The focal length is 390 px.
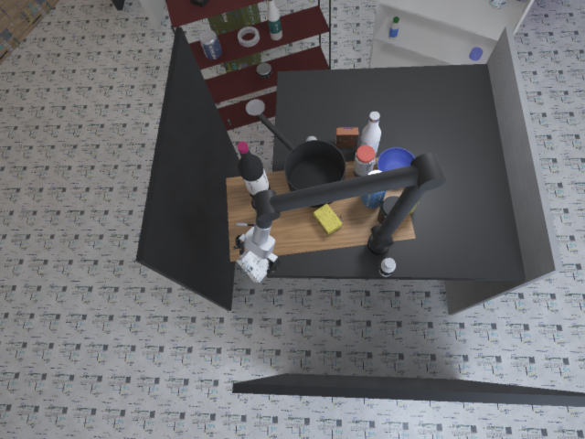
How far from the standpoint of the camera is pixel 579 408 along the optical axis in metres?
1.79

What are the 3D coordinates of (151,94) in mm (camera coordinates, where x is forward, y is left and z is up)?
(2634, 950, 840)

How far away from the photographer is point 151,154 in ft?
8.10

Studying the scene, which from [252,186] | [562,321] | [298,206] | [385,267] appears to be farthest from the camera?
[562,321]

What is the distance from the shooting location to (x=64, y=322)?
2.14 meters

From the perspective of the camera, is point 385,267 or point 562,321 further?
point 562,321

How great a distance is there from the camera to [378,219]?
1.28m

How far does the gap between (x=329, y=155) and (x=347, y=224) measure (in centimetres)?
25.0

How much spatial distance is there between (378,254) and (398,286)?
87.5 cm

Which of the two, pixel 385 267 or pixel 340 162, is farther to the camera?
pixel 340 162

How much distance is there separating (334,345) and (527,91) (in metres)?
1.92

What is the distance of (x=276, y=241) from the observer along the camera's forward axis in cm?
131.3

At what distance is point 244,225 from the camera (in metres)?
1.33

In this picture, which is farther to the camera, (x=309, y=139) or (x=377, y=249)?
(x=309, y=139)

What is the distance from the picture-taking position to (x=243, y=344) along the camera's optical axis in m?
2.02

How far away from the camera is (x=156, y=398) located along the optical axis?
1963 millimetres

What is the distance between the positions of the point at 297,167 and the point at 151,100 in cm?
167.0

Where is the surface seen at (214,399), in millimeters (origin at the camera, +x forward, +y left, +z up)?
(1938, 387, -889)

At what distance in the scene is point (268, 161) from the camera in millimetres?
2378

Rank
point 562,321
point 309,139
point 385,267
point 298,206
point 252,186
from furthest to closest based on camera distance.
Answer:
1. point 562,321
2. point 309,139
3. point 252,186
4. point 385,267
5. point 298,206

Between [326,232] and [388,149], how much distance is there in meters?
0.36

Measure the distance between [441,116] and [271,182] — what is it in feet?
2.18

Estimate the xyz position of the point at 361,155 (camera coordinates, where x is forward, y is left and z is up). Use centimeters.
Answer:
(124.0, -21.9, 20.4)
